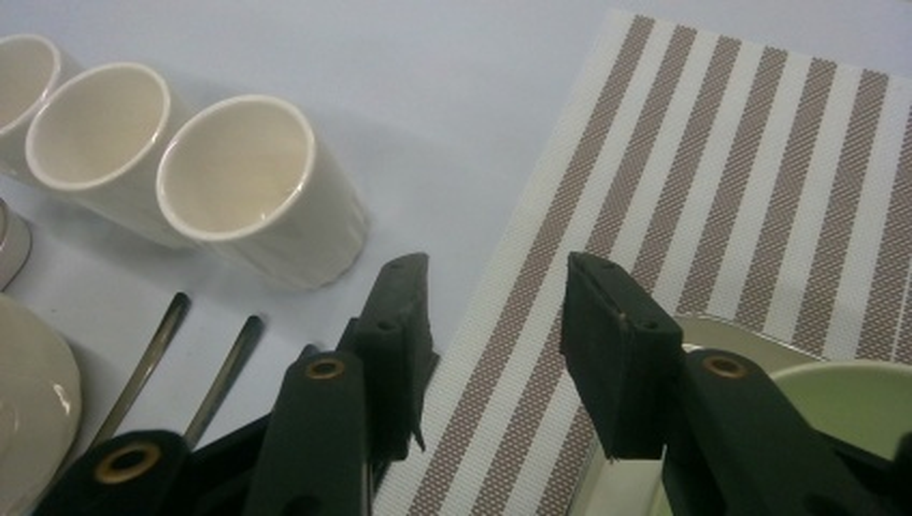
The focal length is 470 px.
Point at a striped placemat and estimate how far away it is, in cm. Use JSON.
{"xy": [723, 177], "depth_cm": 21.8}
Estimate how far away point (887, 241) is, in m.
0.198
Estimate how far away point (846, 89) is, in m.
0.225
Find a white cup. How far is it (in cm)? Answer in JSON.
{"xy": [257, 196], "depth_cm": 22.3}
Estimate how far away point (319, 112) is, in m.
0.263
